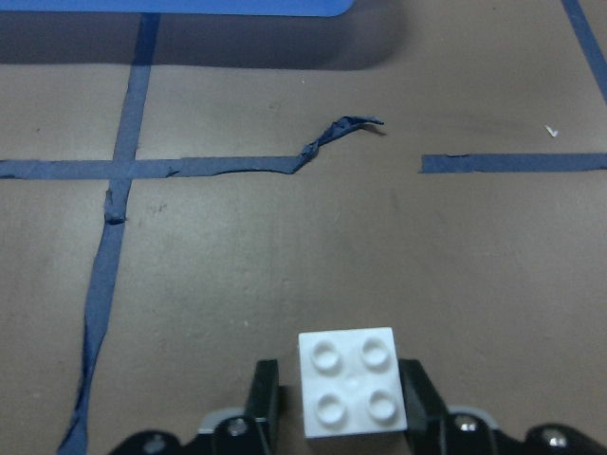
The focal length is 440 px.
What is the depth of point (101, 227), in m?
0.186
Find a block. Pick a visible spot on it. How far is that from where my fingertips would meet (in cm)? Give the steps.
Where the fingertips would meet: pixel (338, 389), depth ≈ 16.0 cm
Block: pixel (351, 381), depth ≈ 13.9 cm
Ahead = object depth - fingertip depth = 13.9 - 16.0 = -2.1 cm
Right of the fingertips ≈ 0.3 cm
Down from the fingertips ≈ -1.0 cm
Straight-line distance = √(ahead² + right² + down²) = √((-2.1)² + 0.3² + (-1.0)²) = 2.3 cm
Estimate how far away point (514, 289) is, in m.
0.177
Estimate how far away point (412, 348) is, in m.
0.166
